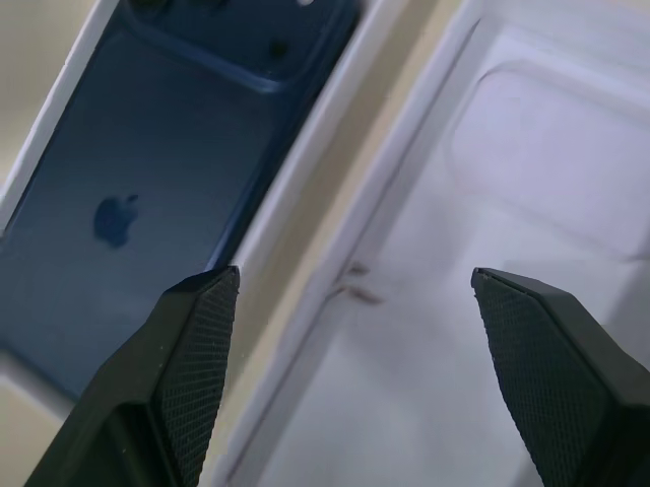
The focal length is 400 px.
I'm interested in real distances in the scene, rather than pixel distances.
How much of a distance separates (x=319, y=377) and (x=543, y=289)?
0.08 metres

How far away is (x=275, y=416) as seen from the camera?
140 millimetres

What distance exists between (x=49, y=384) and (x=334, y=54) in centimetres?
14.0

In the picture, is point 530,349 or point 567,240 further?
point 567,240

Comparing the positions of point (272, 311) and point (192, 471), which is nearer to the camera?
point (192, 471)

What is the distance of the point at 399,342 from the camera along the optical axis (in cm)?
13.2

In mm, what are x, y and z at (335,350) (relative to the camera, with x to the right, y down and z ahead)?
(6, 37, 138)

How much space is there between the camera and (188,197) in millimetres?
124

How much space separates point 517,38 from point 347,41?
0.183 feet

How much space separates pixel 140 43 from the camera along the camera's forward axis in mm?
133

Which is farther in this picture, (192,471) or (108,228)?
(108,228)

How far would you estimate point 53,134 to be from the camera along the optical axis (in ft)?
0.45

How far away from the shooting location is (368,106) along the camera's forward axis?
13.7cm

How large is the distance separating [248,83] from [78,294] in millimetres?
87

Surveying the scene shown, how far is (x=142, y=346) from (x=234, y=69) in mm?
93

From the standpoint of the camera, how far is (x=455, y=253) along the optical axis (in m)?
0.13

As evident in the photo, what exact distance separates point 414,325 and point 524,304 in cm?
5.6

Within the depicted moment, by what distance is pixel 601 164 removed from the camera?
4.85 inches

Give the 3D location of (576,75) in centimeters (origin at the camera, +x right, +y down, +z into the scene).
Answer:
(8.1, -5.3, 12.5)

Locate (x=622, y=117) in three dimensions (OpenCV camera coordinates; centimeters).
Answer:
(9.4, -3.9, 12.2)

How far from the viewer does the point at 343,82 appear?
131 millimetres
